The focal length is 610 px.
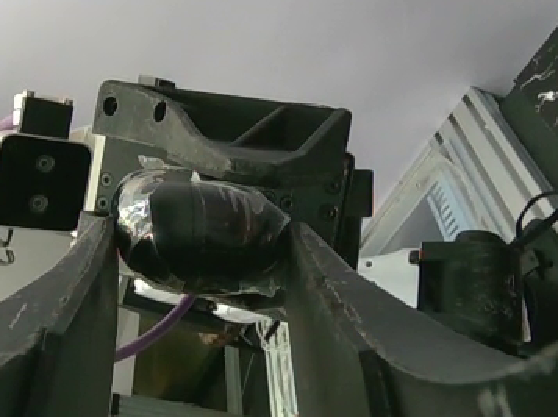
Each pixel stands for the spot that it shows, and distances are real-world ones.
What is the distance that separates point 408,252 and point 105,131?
32.4 centimetres

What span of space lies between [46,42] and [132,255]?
0.615m

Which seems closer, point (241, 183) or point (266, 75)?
point (241, 183)

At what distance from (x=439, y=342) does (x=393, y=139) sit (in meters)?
0.736

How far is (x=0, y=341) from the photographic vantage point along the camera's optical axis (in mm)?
75

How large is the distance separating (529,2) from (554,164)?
0.190 m

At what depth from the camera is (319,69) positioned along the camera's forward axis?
71.1 centimetres

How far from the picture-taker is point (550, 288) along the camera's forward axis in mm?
521

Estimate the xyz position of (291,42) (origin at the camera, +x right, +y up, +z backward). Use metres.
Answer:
(0.014, 0.188, -0.685)

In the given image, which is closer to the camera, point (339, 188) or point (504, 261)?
point (339, 188)

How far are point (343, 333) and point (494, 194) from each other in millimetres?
628

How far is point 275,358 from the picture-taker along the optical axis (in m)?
1.045

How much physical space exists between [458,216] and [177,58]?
0.366m

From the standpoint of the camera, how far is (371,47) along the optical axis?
69.6 cm

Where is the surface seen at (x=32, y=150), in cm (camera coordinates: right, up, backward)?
(-10.7, 2.5, -25.4)

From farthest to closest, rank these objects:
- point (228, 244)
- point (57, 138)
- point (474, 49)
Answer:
point (474, 49), point (57, 138), point (228, 244)

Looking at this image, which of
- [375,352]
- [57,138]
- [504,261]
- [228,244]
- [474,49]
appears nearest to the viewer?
[375,352]

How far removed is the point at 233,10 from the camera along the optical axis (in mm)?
651

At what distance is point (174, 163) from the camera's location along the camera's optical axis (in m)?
0.199

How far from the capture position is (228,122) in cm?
22.3

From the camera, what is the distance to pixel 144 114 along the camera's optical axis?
0.218 metres

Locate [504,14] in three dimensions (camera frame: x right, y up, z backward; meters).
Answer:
(0.246, 0.213, -0.680)

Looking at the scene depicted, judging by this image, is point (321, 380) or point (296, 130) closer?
point (321, 380)
